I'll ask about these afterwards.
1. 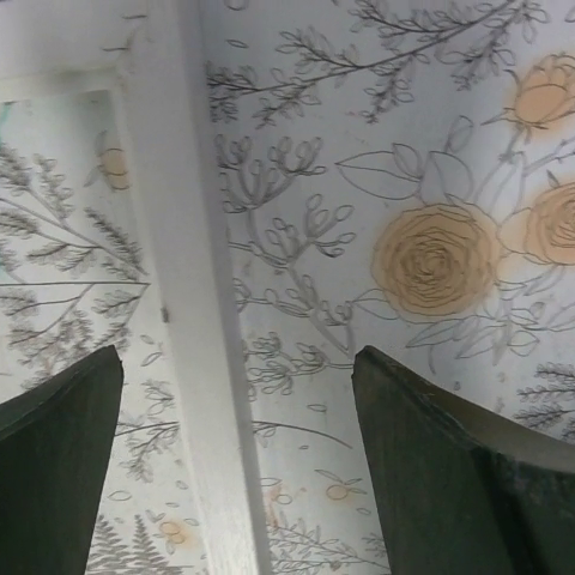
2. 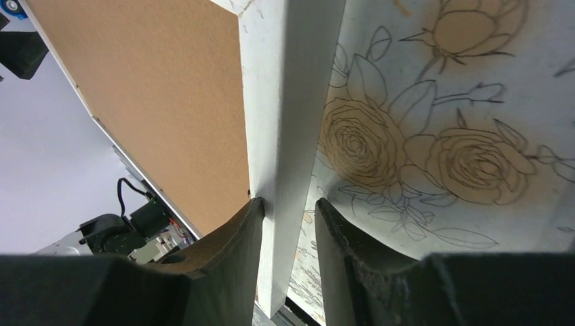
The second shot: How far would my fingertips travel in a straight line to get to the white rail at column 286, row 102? 2.5 inches
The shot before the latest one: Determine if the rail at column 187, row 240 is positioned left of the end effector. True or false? true
